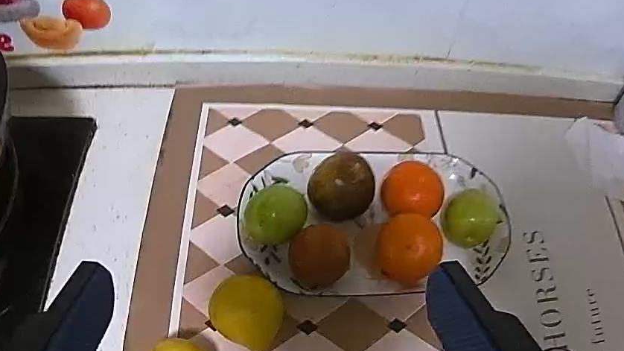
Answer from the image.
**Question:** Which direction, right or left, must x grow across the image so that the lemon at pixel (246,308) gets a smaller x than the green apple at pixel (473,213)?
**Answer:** Right.

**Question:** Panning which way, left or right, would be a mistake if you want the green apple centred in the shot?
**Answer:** Left.

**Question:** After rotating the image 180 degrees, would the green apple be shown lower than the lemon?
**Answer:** Yes.

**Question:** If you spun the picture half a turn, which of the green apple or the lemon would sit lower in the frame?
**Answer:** The green apple.

